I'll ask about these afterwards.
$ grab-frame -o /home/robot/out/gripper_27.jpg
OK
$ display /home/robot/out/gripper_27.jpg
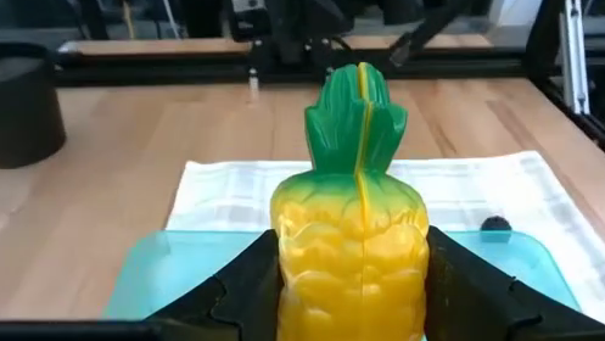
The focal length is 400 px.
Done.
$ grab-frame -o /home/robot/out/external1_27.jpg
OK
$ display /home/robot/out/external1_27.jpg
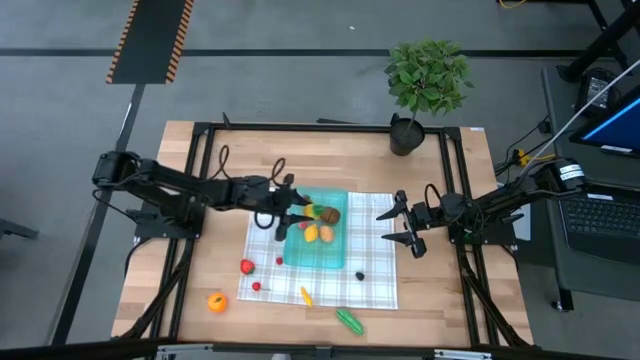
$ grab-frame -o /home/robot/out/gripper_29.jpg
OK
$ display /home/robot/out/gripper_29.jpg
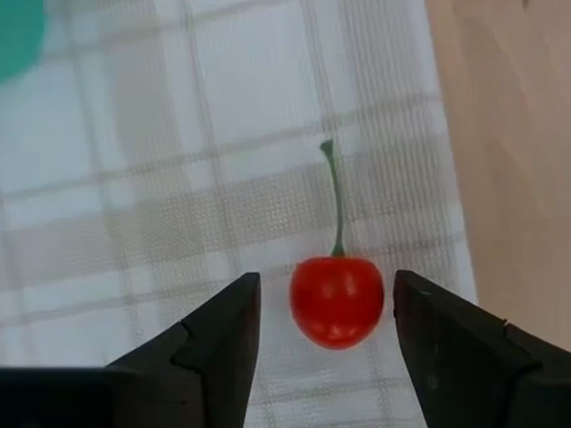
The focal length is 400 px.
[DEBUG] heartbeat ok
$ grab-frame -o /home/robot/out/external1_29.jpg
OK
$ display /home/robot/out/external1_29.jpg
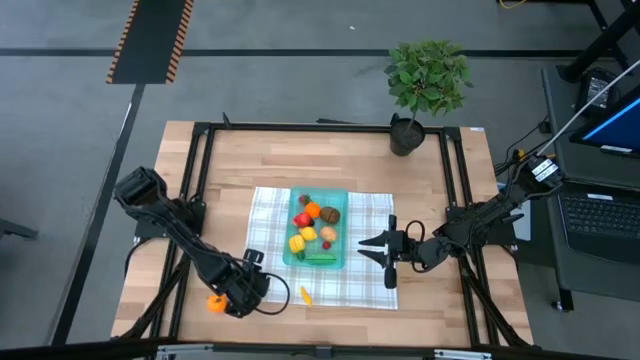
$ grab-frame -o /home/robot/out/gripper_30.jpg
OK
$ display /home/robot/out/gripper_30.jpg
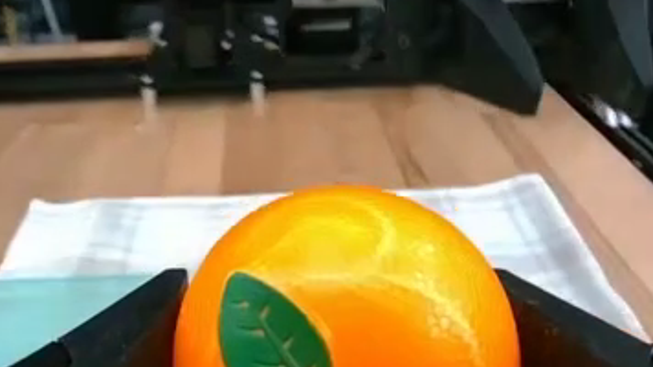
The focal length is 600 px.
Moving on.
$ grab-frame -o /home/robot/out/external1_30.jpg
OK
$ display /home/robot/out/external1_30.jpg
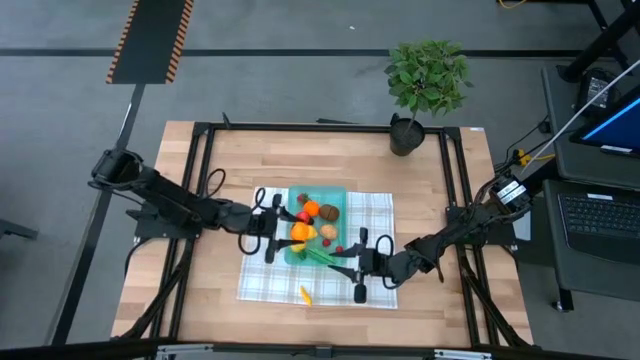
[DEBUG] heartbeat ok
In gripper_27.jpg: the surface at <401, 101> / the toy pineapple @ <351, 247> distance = 47.5 cm
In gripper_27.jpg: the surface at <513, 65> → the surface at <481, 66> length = 4.9 cm
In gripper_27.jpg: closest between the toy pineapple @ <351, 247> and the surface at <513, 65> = the toy pineapple @ <351, 247>
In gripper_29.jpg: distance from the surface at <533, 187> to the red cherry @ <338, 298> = 6.5 cm
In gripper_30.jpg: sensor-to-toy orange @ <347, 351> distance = 7.3 cm
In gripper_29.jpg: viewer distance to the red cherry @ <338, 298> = 10.1 cm
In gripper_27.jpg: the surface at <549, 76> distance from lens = 55.6 cm
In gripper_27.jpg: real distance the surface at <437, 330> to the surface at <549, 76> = 60.1 cm
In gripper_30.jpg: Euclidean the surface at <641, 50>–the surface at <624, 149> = 36.8 cm
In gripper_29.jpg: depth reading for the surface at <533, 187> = 11.3 cm
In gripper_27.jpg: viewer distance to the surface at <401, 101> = 52.8 cm
